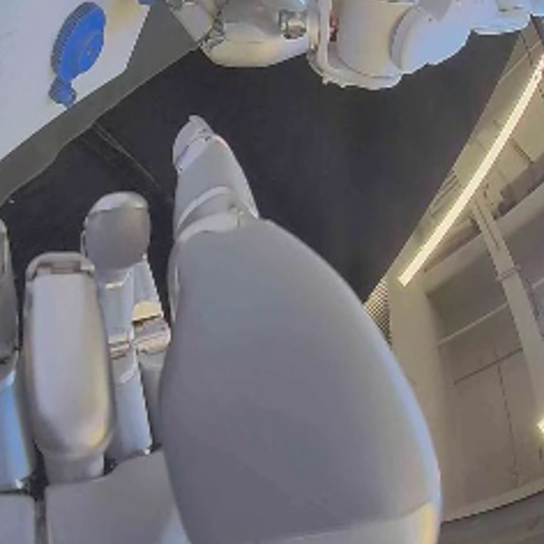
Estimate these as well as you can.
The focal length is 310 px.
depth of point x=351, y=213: About 1236 mm
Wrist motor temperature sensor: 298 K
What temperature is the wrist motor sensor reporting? 298 K
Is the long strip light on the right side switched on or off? Switched on
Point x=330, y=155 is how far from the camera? About 1125 mm
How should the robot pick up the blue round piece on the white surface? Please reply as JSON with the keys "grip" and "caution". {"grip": "pinch it gently by its outer edges", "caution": "check whether it is attached to the surface before lifting"}
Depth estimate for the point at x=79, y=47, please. About 195 mm
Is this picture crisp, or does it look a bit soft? It looks a bit soft, with fine details slightly blurred.
